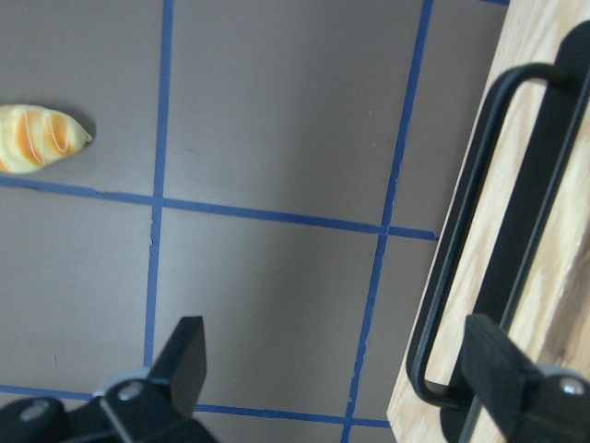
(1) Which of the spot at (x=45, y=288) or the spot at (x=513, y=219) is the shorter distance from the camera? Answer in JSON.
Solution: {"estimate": "spot at (x=513, y=219)"}
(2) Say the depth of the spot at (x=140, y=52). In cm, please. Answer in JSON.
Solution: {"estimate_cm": 41.3}
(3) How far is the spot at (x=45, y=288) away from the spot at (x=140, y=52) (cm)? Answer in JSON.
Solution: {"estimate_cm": 27.1}
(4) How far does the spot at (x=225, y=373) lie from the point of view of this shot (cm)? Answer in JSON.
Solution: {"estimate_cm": 49.8}
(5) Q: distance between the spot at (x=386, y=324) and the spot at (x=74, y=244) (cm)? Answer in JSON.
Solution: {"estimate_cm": 35.1}
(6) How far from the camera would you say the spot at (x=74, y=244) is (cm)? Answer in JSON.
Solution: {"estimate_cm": 45.5}
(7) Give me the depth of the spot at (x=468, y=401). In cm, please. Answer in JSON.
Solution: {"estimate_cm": 24.6}
